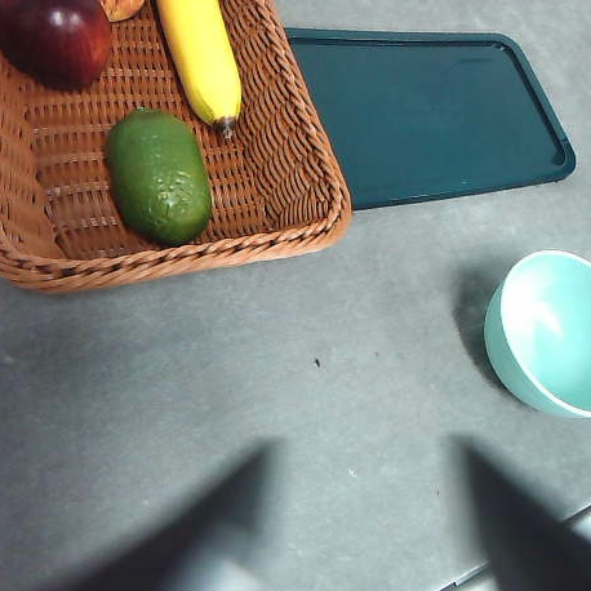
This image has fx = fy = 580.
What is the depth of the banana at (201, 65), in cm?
36.4
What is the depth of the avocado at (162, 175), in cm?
32.6
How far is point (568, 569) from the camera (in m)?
0.07
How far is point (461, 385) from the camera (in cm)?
41.6
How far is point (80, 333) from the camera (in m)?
0.33
